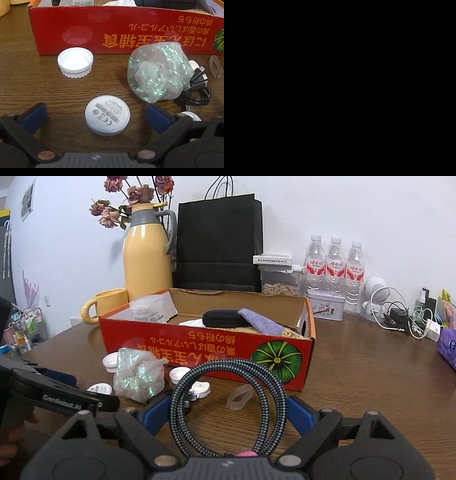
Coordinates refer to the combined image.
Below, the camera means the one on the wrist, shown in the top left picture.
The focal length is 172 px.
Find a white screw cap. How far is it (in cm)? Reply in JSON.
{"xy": [75, 63], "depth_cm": 18.8}
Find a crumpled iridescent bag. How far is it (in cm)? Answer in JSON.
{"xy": [158, 73], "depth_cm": 14.4}
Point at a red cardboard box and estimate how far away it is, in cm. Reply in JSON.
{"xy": [133, 32], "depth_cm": 20.1}
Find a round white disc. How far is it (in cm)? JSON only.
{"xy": [107, 115], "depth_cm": 14.5}
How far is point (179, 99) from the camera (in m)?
0.163
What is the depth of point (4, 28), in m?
0.286
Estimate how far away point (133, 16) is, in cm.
18.6
